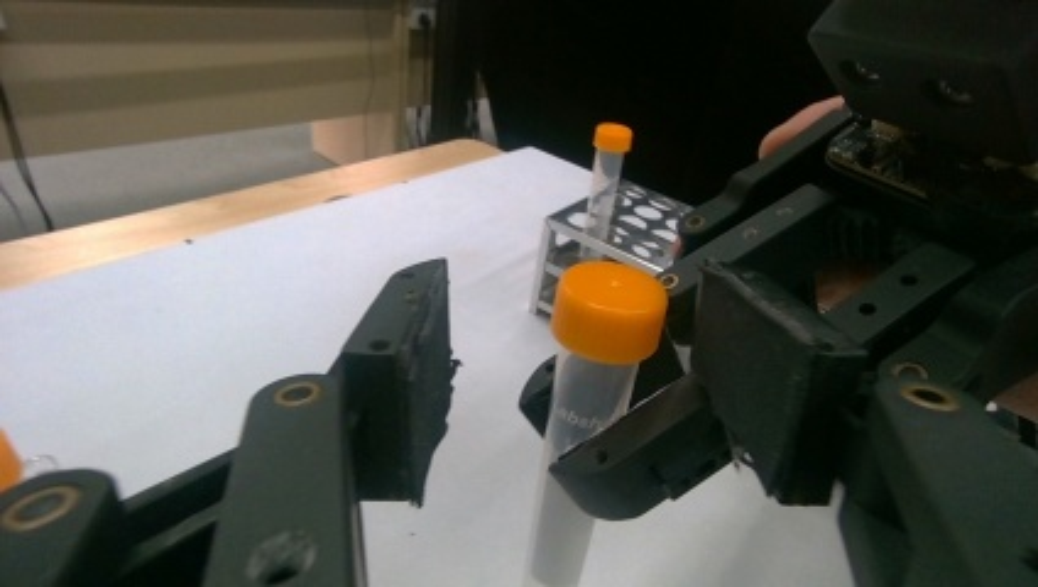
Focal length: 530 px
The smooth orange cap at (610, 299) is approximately 20 millimeters in width.
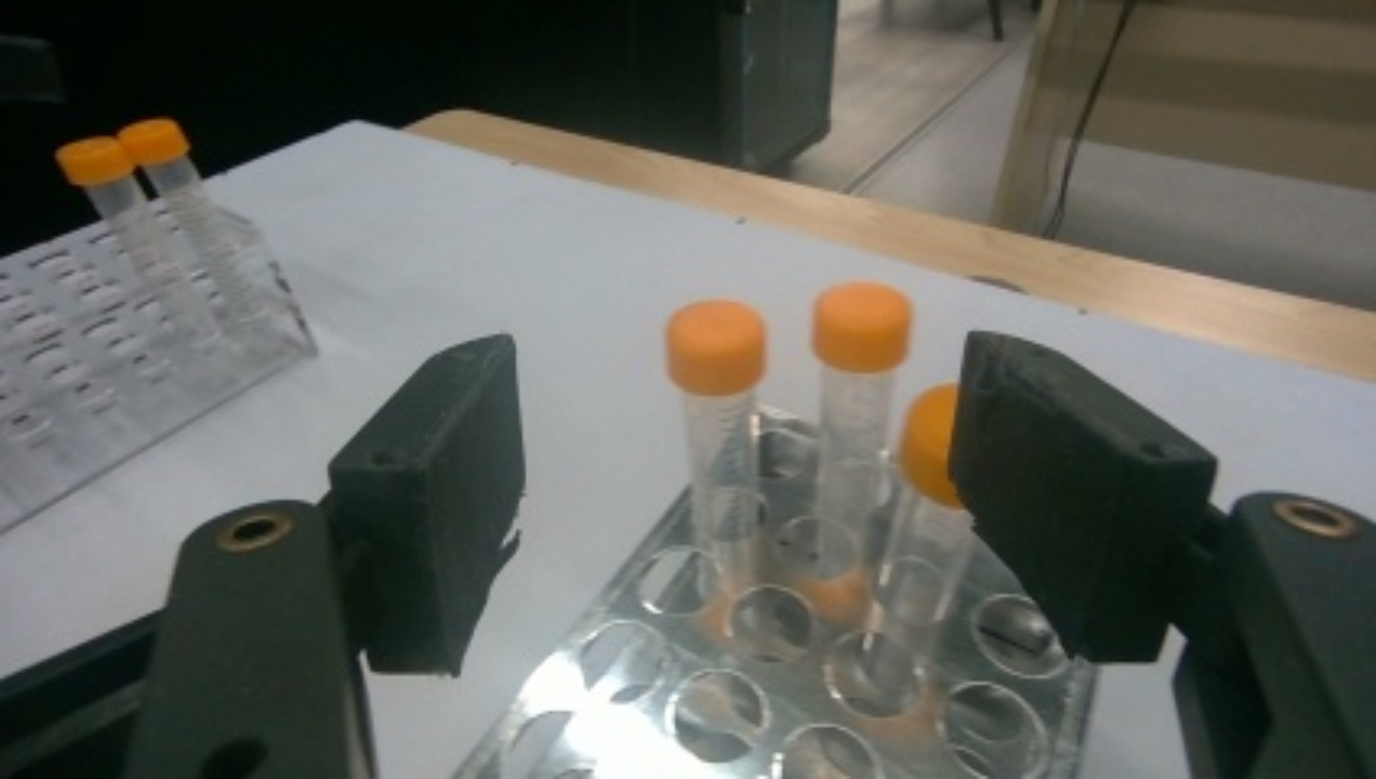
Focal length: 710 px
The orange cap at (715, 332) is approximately 19 millimeters in width.
